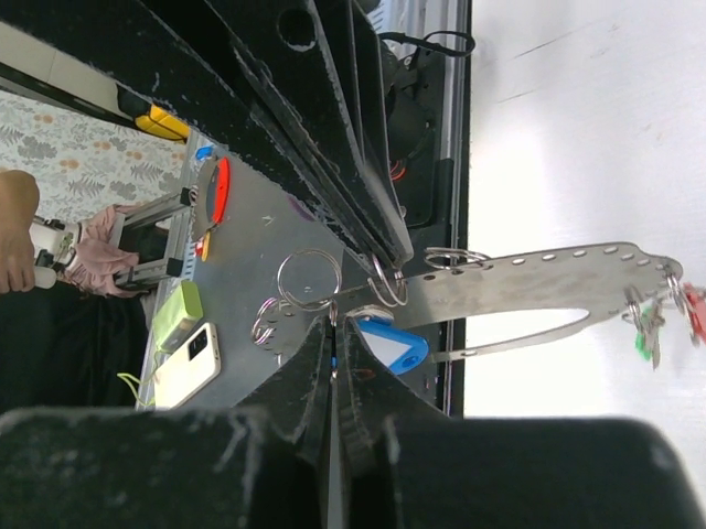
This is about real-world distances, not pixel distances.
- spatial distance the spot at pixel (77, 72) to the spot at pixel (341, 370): 2731 mm
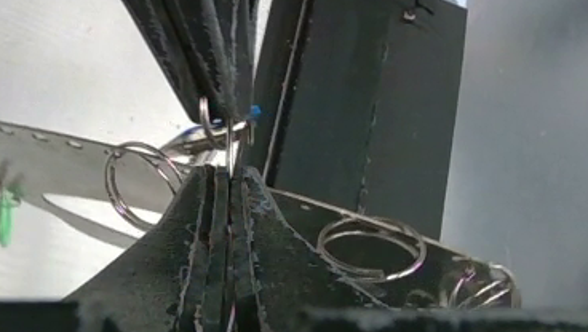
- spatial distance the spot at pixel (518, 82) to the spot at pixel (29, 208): 383 mm
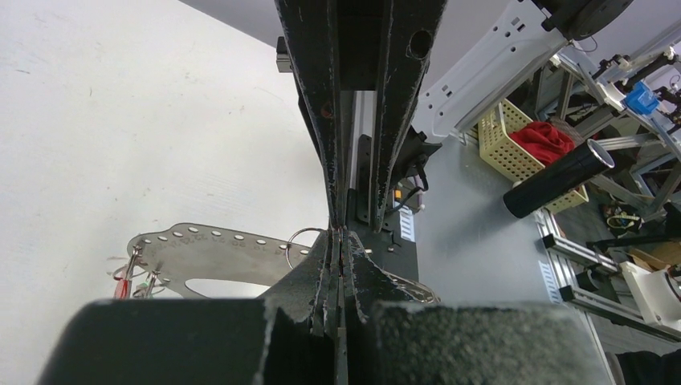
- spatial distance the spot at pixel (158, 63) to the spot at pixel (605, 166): 798 mm
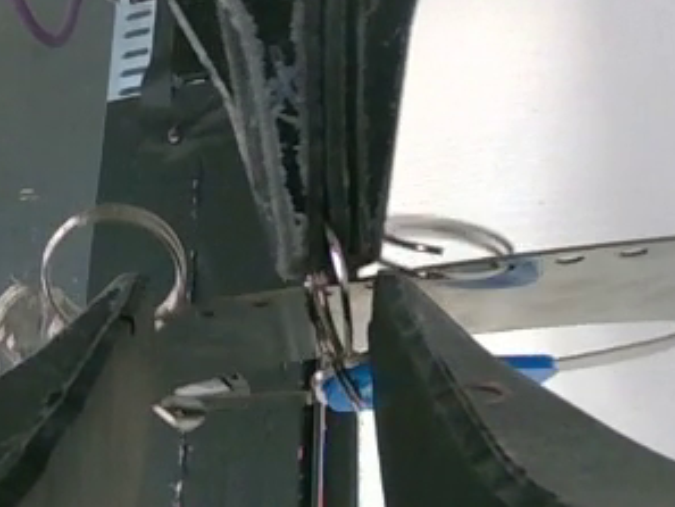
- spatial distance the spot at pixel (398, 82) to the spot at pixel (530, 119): 297 mm
